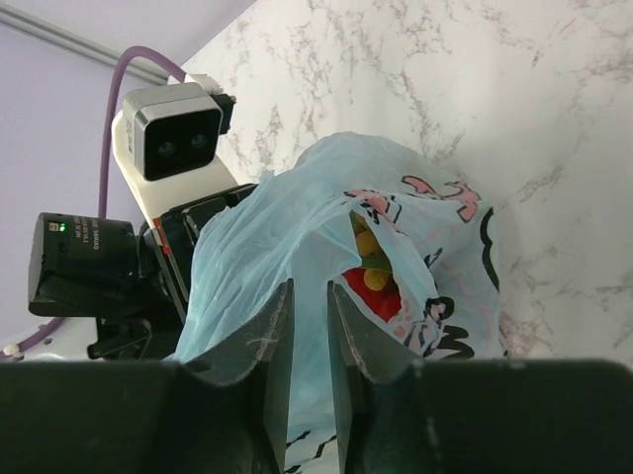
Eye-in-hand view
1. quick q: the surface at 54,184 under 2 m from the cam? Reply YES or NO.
YES.
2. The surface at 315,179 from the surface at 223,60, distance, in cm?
66.0 cm.
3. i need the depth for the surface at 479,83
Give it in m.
0.353 m.
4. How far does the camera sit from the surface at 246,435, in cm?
6.5 cm.
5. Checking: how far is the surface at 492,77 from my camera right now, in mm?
345 mm.
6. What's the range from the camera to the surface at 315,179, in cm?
17.5 cm.
